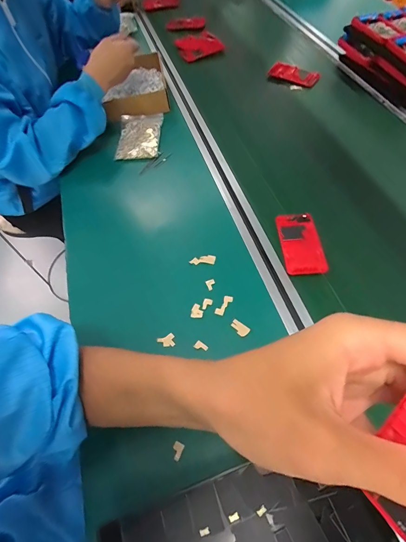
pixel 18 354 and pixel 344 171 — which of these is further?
pixel 344 171

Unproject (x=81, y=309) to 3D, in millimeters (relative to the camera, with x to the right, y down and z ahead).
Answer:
(-330, 106, 816)

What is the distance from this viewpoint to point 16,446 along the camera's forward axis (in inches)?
10.14

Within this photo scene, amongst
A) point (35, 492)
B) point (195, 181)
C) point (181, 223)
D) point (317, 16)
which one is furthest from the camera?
point (317, 16)

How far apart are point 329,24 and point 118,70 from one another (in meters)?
1.07

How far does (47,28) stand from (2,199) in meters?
0.42

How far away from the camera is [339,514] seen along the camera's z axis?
30.0 centimetres

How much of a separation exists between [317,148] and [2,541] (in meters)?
0.96

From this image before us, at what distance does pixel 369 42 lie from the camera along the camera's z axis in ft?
2.31

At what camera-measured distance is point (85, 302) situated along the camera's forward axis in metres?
0.81

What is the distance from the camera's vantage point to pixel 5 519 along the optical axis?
346 millimetres

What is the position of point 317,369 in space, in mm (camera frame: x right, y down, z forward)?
(55, 48, 145)

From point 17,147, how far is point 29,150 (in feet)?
0.06

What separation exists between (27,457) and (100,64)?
0.74 m

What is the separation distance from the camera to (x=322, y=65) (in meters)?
0.77

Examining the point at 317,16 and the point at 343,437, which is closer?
the point at 343,437

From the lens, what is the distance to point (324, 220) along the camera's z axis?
3.099ft

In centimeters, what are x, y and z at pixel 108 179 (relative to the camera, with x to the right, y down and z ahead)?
(-20.9, -20.3, 66.0)

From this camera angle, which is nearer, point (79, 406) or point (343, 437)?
point (343, 437)

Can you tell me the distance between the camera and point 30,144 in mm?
550

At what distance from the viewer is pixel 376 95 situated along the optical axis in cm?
70.6

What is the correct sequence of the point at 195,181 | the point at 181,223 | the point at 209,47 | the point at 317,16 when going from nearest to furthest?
1. the point at 195,181
2. the point at 181,223
3. the point at 209,47
4. the point at 317,16

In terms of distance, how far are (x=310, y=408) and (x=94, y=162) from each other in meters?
0.65
